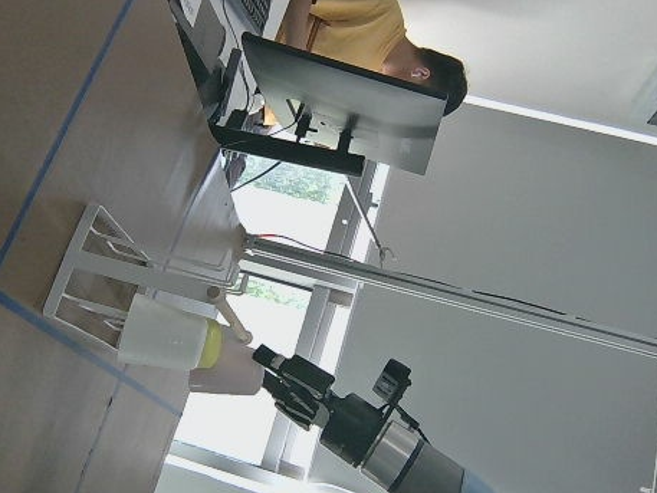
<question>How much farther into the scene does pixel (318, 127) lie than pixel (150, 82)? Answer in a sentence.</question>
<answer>My estimate is 0.47 metres.</answer>
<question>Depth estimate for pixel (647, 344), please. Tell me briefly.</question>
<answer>1.34 metres or so.</answer>
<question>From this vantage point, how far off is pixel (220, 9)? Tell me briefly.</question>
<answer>Estimated at 1.24 metres.</answer>
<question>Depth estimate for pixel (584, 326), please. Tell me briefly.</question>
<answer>Depth: 1.35 metres.</answer>
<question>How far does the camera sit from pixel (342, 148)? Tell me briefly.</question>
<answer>Roughly 1.24 metres from the viewpoint.</answer>
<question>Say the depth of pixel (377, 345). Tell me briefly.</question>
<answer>2.57 metres.</answer>
